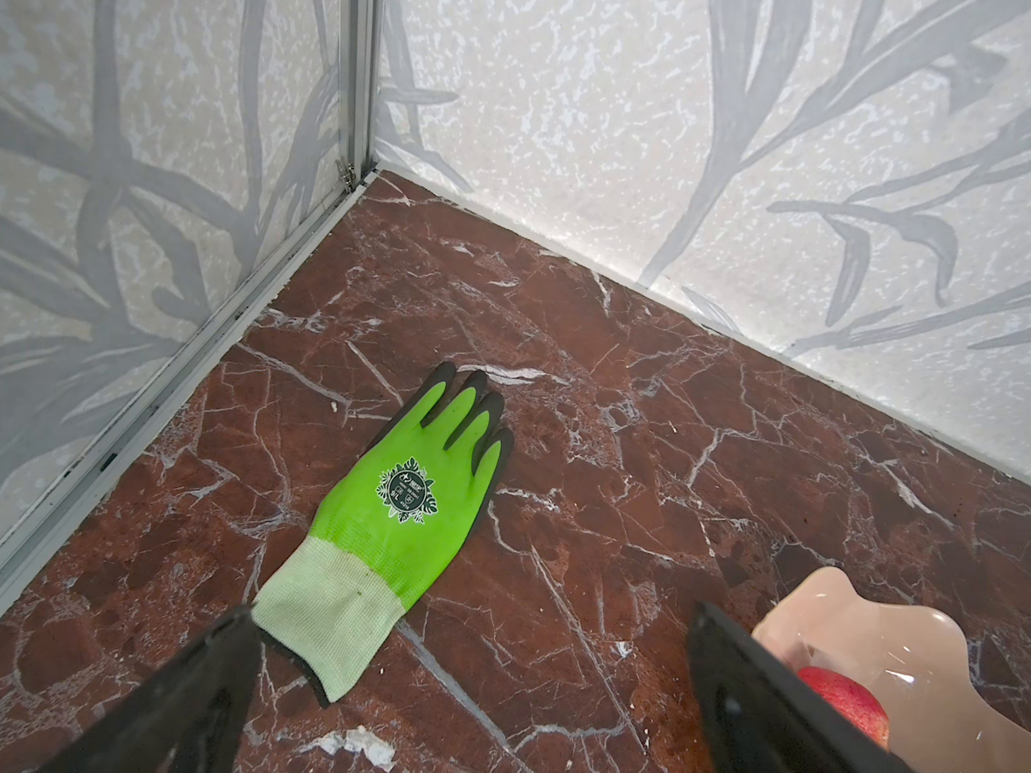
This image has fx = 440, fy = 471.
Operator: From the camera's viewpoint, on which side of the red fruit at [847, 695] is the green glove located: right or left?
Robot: left
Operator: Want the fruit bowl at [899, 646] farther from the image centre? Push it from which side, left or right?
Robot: left
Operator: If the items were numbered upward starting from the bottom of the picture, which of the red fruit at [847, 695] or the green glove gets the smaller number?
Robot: the red fruit
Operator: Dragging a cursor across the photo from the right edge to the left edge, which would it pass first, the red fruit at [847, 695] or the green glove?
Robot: the red fruit
